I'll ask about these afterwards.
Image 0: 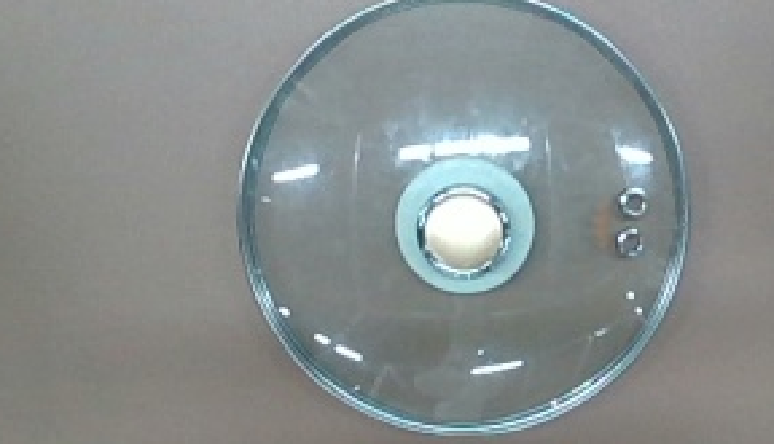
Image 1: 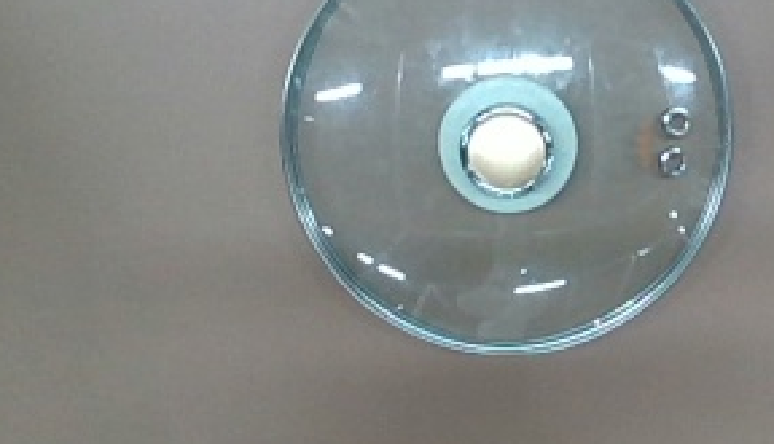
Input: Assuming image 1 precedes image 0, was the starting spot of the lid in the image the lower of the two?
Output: No
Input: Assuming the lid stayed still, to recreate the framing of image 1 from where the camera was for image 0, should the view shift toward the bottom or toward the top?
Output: Toward the bottom
